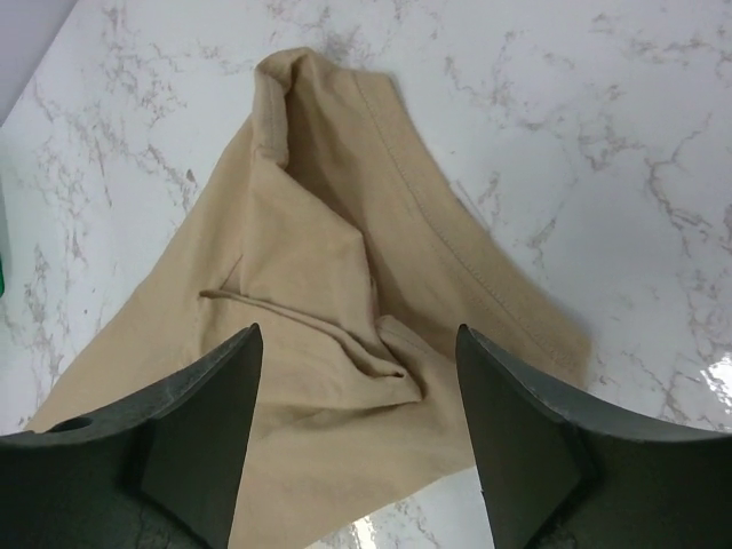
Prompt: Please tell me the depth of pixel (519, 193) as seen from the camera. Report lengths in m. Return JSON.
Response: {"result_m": 0.204}

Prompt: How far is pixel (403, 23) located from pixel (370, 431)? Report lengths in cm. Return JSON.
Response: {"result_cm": 22.5}

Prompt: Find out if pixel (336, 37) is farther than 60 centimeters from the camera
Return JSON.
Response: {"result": false}

